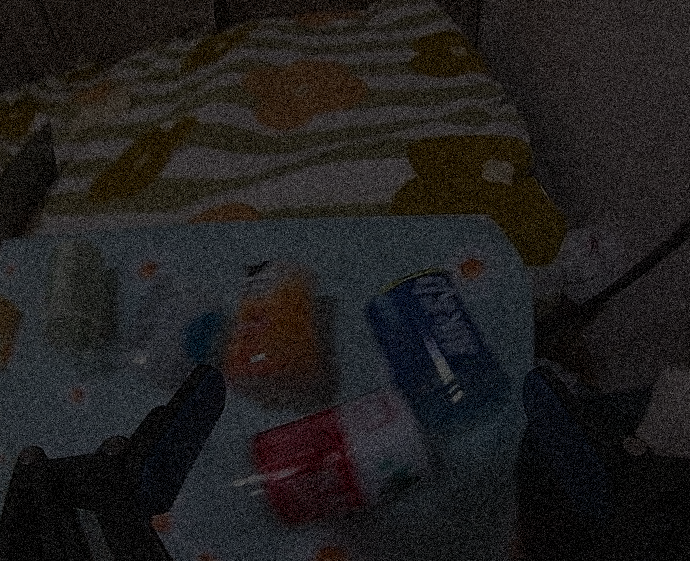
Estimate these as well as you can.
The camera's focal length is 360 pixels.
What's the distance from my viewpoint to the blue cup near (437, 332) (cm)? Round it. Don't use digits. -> nineteen centimetres
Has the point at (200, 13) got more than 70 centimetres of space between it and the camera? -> yes
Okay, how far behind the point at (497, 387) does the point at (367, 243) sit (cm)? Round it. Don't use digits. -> twelve centimetres
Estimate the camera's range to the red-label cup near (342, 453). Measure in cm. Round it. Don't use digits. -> sixteen centimetres
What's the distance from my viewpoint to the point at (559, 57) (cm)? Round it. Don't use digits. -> fifty-eight centimetres
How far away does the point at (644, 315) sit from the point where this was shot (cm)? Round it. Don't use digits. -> forty-five centimetres
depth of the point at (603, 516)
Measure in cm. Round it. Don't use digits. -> five centimetres
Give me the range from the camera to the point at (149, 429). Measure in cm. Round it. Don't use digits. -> eight centimetres
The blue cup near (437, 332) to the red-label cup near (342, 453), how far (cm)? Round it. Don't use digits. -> eight centimetres
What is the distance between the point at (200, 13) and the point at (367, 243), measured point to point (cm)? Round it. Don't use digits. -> one hundred thirty-one centimetres
